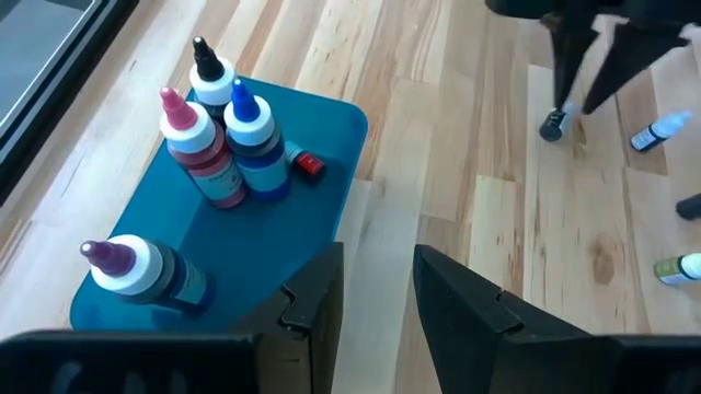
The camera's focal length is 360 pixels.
<question>In the wrist camera image, what side-to-side and up-down translation aligns the tool tip with the teal box at (318, 130) (cm)?</question>
<answer>Left 3.8 cm, then up 1.2 cm</answer>
<question>Relative to the gripper, how far over to the left or right is the loose red cap at (310, 164) (cm)?</question>
<answer>Left 4.5 cm</answer>
<question>How far forward until the jaws are level with the loose red cap at (310, 164) (cm)?</question>
<answer>17.8 cm</answer>
<question>find the forward offset of the teal box at (318, 130) from the fingertips along the gripper's axis
(Unit: cm)</question>
<answer>17.8 cm</answer>
